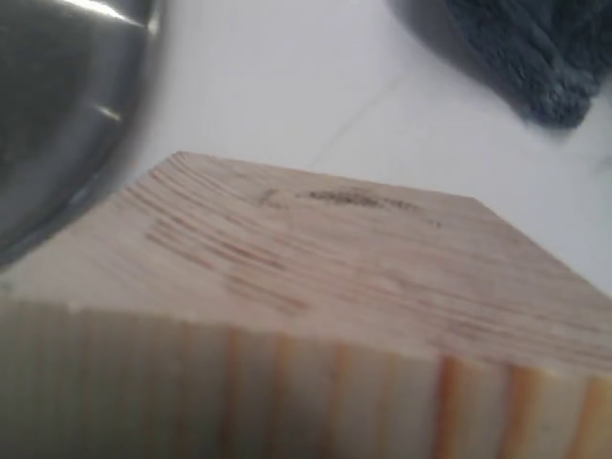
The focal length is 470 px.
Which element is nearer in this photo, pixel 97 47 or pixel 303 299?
pixel 303 299

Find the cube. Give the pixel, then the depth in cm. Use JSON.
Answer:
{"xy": [316, 288], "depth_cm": 5.9}

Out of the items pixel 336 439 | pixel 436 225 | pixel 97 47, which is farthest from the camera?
pixel 97 47

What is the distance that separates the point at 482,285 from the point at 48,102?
0.171m

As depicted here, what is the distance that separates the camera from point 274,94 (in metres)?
0.182

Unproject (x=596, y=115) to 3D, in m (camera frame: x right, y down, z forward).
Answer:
(0.116, -0.037, 0.190)

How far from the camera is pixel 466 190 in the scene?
19.5cm

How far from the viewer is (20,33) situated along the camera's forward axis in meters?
0.174

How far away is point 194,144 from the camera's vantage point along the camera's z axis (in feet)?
0.606

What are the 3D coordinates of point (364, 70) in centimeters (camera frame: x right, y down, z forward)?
(2.3, -5.3, 18.2)

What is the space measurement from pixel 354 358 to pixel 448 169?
155mm

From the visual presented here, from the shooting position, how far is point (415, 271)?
0.231 feet

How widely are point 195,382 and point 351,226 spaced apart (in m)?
0.044

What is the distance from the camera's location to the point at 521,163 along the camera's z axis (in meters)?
0.193

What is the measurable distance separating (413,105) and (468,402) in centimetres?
15.1

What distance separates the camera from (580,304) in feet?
0.230

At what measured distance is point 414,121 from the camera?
187 millimetres
